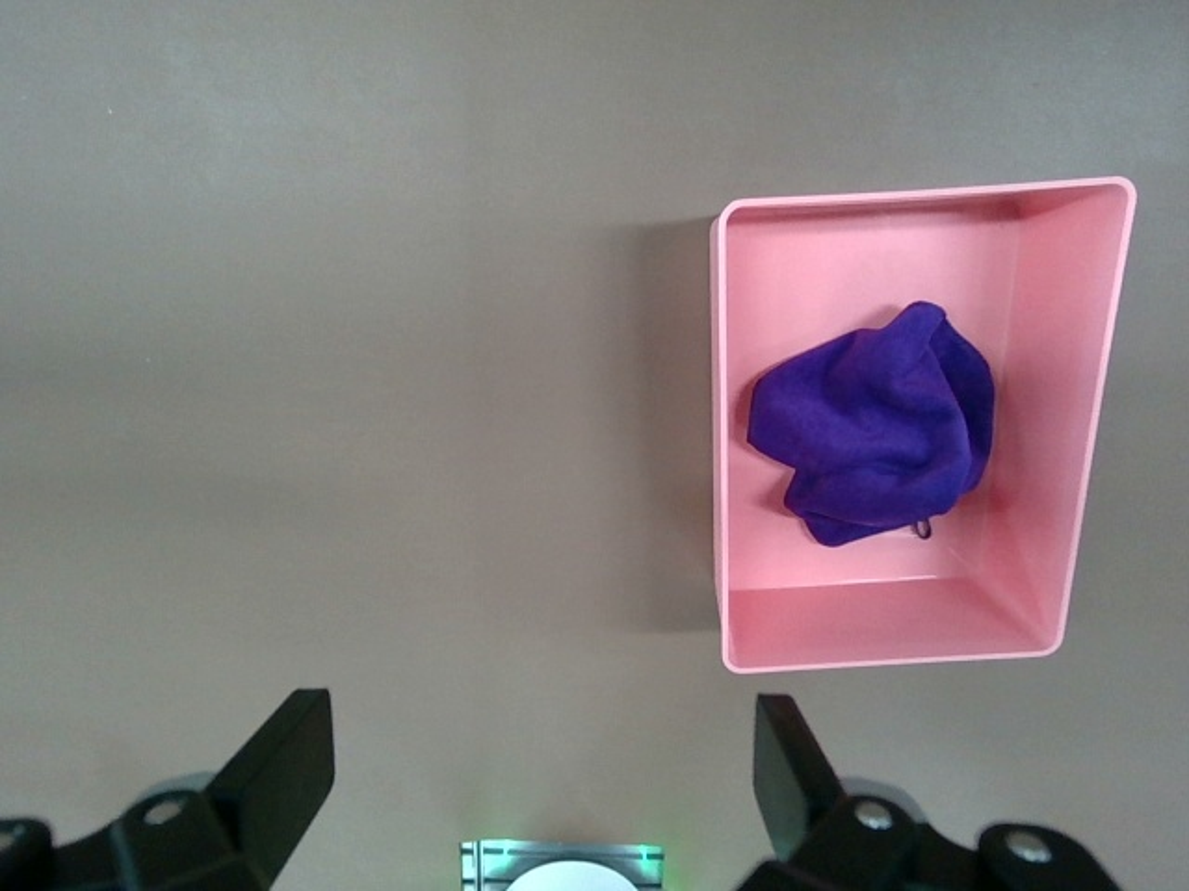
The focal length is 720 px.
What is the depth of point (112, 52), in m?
0.476
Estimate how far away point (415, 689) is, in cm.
63.0
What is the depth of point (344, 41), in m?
0.473
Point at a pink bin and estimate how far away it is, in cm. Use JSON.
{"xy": [1022, 260], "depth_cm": 50.8}
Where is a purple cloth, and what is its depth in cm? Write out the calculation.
Location: (881, 416)
Edge pixels: (795, 467), (991, 380)
Size in the image = sqrt((991 - 795)**2 + (467 - 380)**2) = 214 px
Actual size ~ 15.5 cm
Depth = focal length * actual size / size in the image = 720 * 15.5 / 214 = 52.1 cm
